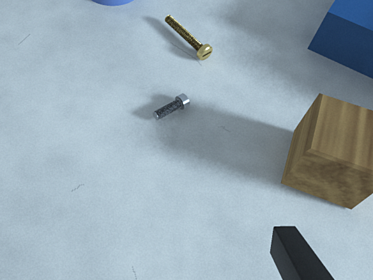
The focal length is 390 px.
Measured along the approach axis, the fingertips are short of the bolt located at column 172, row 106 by 129 mm.
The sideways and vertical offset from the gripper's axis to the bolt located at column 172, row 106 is 29 mm right and 2 mm up.
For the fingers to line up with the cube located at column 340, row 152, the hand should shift 105 mm right.
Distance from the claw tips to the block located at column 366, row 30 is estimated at 219 mm.
